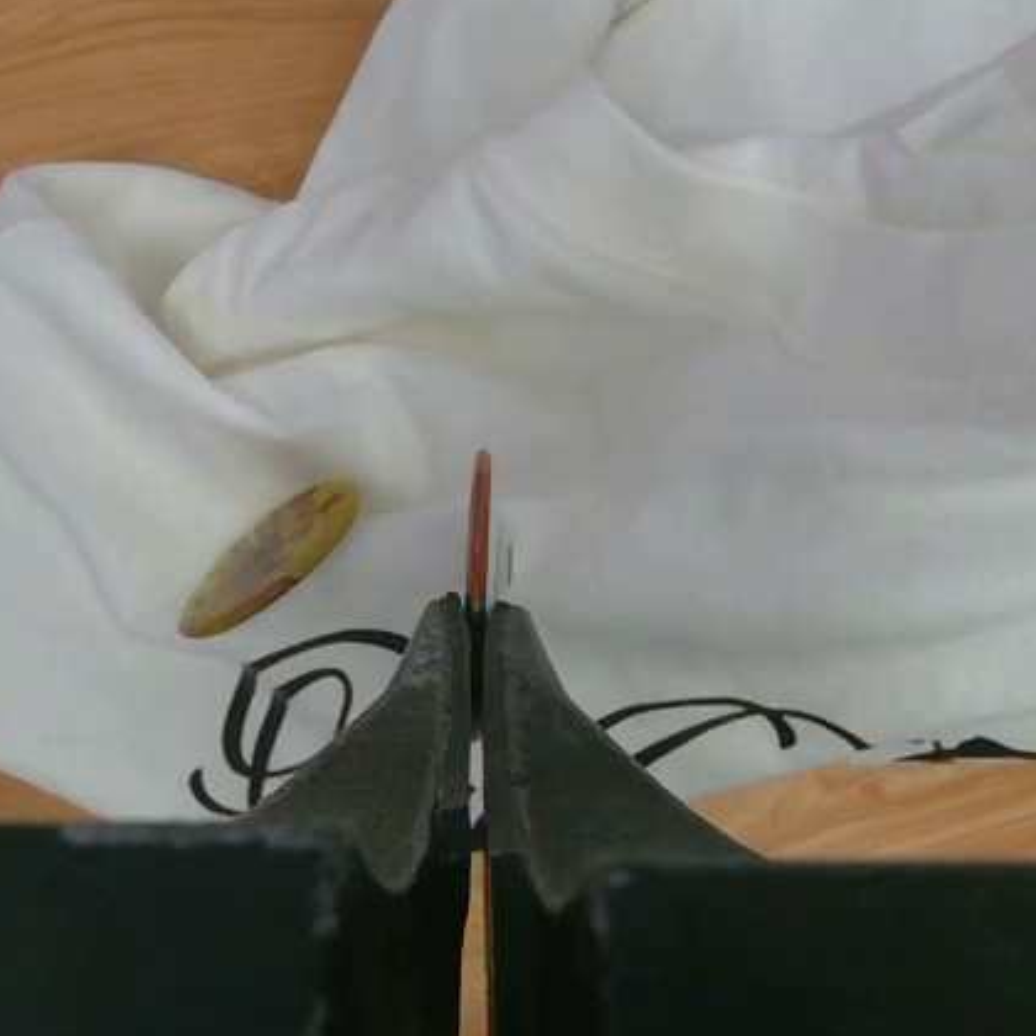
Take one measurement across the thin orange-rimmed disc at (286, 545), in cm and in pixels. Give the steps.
Physical size ≈ 4.6 cm
Edges: (182, 634), (353, 488)
Size in the image = √((353 − 182)² + (634 − 488)²) = 225 px
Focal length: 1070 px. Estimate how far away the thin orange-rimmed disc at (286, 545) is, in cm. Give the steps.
Depth = focal length × physical size ÷ size in the image = 1070 × 4.6 ÷ 225 = 21.9 cm
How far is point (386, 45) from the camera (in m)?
0.27
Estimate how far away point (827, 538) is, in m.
0.15
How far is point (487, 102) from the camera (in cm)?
26.9
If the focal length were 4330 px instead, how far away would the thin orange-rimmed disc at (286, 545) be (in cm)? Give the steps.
Depth = focal length × physical size ÷ size in the image = 4330 × 4.6 ÷ 225 = 88.5 cm
